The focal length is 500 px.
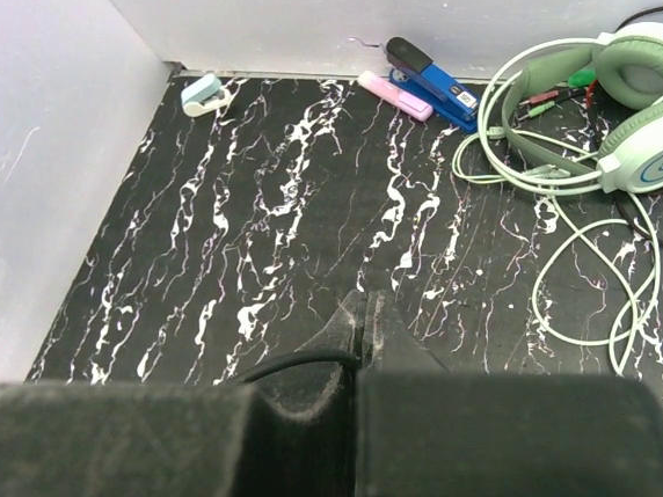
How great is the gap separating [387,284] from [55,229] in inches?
17.37

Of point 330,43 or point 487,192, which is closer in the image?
point 487,192

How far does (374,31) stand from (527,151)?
258 millimetres

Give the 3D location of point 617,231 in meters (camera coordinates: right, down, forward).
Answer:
(0.294, -0.018, 0.485)

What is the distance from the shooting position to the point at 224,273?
24.17 inches

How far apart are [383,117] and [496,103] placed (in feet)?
0.472

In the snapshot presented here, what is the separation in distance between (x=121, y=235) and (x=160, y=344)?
17.3 centimetres

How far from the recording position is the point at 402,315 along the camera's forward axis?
0.522m

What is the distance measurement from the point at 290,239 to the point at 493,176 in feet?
0.808

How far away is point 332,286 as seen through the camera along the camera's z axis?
1.845 ft

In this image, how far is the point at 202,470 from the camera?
3.2cm

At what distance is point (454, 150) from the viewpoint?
0.588 metres

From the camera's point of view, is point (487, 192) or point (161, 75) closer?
point (487, 192)

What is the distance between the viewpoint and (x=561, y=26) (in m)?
0.540

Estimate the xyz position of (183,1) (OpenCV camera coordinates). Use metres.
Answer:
(-0.195, -0.330, 0.691)

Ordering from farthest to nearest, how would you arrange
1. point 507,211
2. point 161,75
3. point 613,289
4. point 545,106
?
point 161,75 → point 545,106 → point 507,211 → point 613,289

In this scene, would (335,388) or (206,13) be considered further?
(206,13)

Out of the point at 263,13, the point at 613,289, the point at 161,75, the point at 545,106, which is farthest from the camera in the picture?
the point at 161,75

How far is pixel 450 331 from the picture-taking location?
499 millimetres

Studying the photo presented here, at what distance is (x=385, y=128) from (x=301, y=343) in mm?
287

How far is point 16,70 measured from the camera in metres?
0.624

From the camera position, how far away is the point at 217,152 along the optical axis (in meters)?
0.703

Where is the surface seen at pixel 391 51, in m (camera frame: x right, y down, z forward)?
(0.074, -0.243, 0.612)
